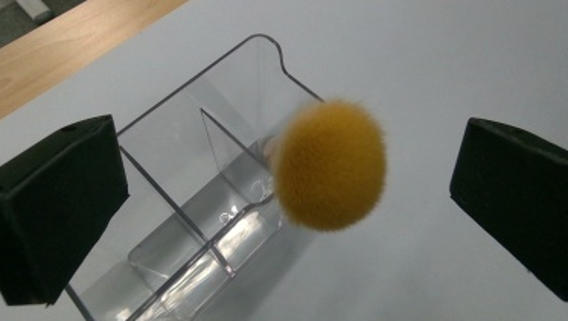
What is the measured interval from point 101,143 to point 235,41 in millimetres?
237

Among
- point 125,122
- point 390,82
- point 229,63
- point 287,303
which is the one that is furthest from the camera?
point 390,82

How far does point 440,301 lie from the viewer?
205 mm

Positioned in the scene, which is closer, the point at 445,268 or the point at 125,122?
the point at 445,268

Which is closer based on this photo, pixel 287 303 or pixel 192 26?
pixel 287 303

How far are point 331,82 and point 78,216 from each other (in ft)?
0.775

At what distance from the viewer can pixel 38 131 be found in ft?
0.789

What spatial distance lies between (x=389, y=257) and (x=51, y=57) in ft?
1.112

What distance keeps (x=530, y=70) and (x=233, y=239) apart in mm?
301

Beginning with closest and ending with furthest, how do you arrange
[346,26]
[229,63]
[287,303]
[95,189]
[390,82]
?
[95,189]
[229,63]
[287,303]
[390,82]
[346,26]

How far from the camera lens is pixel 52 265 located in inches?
2.40

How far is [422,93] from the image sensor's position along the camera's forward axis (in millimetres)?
275

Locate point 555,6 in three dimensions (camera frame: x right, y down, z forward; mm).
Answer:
(262, -149, 329)

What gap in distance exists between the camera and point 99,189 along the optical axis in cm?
7.5

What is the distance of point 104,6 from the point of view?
328 millimetres

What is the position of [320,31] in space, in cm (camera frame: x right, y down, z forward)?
(3.3, -11.8, 30.1)

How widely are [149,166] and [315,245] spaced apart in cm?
11.6

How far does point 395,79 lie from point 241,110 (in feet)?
0.496

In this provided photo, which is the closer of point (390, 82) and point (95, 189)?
point (95, 189)

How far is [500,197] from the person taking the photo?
77 mm

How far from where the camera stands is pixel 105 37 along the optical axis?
1.022ft

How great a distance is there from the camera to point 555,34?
312mm

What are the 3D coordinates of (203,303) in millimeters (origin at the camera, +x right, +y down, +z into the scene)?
(-49, 86, 196)
